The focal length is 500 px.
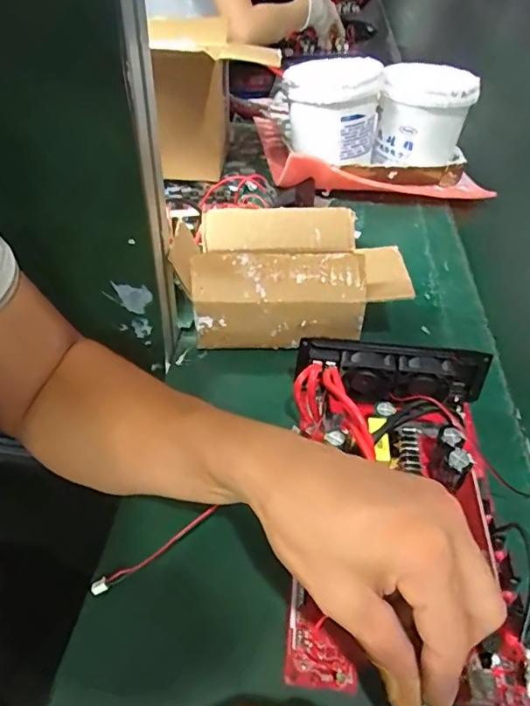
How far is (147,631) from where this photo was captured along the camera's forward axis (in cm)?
28.6

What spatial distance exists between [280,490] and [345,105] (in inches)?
20.50

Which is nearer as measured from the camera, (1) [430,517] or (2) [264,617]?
(1) [430,517]

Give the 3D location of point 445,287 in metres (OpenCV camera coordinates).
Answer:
(0.186, -0.067, 0.515)

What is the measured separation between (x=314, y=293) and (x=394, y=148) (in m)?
0.357

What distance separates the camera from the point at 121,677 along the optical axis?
0.268 m

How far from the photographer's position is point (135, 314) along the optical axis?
372 mm

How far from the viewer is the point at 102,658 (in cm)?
27.2

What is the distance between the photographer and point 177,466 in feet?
0.913

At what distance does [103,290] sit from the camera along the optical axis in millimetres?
357

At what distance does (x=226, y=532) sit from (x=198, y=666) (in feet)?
0.243

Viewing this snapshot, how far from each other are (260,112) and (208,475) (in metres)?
0.669

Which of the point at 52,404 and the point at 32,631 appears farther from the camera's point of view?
the point at 32,631

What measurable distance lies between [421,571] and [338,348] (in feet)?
0.651

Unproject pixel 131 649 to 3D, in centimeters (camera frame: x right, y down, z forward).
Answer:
(-7.4, 16.5, 27.8)

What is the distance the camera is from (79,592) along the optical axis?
469 millimetres

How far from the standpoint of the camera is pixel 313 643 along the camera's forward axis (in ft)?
0.891

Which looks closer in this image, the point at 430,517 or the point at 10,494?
the point at 430,517

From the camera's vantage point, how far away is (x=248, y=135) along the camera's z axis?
820 mm

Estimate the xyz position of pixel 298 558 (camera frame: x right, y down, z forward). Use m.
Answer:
(0.015, 0.090, 0.219)

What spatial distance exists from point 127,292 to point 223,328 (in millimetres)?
96

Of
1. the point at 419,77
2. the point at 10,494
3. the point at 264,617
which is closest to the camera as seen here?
the point at 264,617

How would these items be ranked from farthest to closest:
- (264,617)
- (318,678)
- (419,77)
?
(419,77), (264,617), (318,678)
